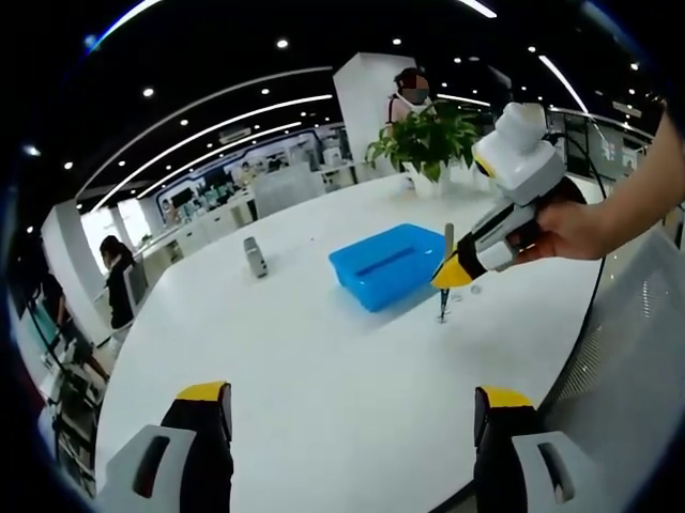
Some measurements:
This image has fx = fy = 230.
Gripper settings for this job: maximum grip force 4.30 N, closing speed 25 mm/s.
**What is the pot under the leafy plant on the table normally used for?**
Holding a growing plant

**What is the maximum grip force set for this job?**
4.30 N

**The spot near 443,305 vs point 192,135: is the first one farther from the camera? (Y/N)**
N.

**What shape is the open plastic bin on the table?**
It is roughly rectangular with rounded corners.

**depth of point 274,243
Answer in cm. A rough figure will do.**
It's roughly 65 cm from the lens.

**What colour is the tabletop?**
White

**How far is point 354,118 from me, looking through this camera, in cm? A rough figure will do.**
It's about 294 cm away.

